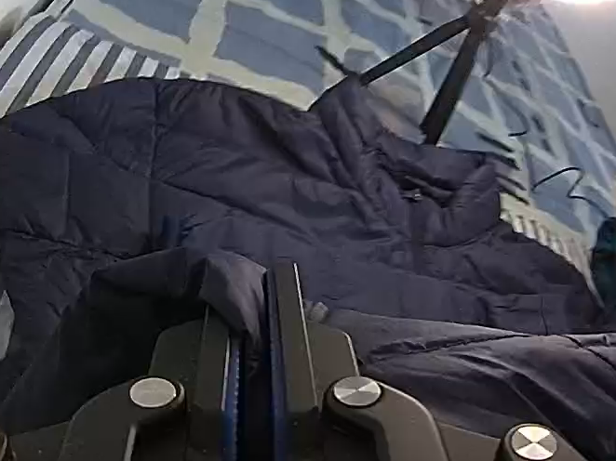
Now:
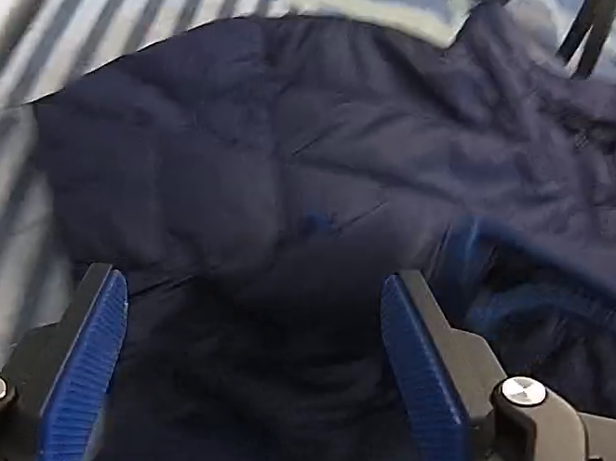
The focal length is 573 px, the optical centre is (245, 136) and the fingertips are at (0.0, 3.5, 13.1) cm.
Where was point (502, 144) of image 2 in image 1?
[337, 189]
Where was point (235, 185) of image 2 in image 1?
[121, 194]
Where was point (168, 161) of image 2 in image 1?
[75, 172]
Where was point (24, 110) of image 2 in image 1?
out of view
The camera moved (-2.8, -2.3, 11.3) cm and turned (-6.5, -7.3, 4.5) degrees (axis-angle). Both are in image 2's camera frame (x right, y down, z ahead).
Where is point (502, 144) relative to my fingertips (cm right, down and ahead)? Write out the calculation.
Match in image 1: (337, 189)
Lens distortion: too large to triangulate
Estimated depth ≈ 33.8 cm
Right of the camera ≈ 16.3 cm
Down from the camera ≈ 0.5 cm
From the fingertips = (right, down, depth) - fingertips = (16.3, 0.5, 33.8) - (0.0, 3.5, 13.1) = (16.3, -3.0, 20.7) cm
Would the fingertips close on that exact spot? no
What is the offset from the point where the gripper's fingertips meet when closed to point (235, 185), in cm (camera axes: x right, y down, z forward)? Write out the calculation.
Match in image 1: (121, 194)
Lens distortion: small
With the camera's turn undone = (121, 194) rotated by (6.5, 7.3, -4.5) degrees = (199, 135)
Disparity in y = 135 - 185 = -50 px
Pixels from centre = 135 - 136 = -1 px
Depth = (focal length * move down - pixels from centre * move ahead) / disparity = (573 * (-2.3) - (-1) * 11.3) / (-50) = (-1317.9 - (-11.3)) / (-50) = -1306.6 / (-50) = 26.1 cm
Right of the camera = (x - centre x) * depth / focal length = (235 - 245) * 26.1 / 573 = -0.5 cm
Down from the camera = (y - centre y) * depth / focal length = (185 - 136) * 26.1 / 573 = 2.2 cm
From the fingertips = (right, down, depth) - fingertips = (-0.5, 2.2, 26.1) - (0.0, 3.5, 13.1) = (-0.5, -1.3, 13.0) cm
Would the fingertips close on that exact spot? no
